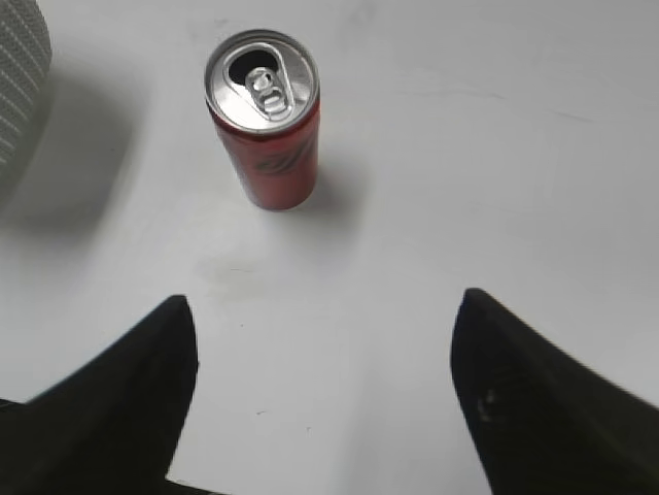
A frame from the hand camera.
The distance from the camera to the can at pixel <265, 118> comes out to 0.235 m.
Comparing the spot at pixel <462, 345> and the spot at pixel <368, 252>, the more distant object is the spot at pixel <368, 252>.
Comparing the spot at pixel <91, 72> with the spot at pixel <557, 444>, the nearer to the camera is the spot at pixel <557, 444>.
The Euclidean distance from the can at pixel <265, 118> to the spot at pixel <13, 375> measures 0.254 m.
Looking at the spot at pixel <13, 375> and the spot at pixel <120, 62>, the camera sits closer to the spot at pixel <13, 375>.
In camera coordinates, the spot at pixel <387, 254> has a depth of 0.358 m.
